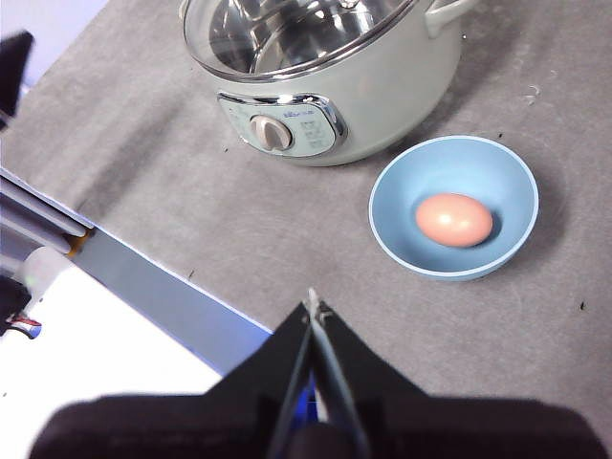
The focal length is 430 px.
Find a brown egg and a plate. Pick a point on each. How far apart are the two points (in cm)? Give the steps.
Brown egg: at (454, 219), depth ≈ 33.2 cm
Plate: at (403, 234), depth ≈ 36.0 cm
Offset across the image ≈ 3.6 cm
Depth offset = 36.0 - 33.2 = 2.8 cm
Straight-line distance = sqrt(offset across the image^2 + depth offset^2) = sqrt(3.6^2 + 2.8^2) = 4.6 cm
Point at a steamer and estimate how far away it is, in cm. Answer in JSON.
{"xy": [382, 86], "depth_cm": 34.7}
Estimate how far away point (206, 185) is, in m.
0.50
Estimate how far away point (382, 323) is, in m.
0.35
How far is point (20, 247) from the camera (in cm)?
55.1
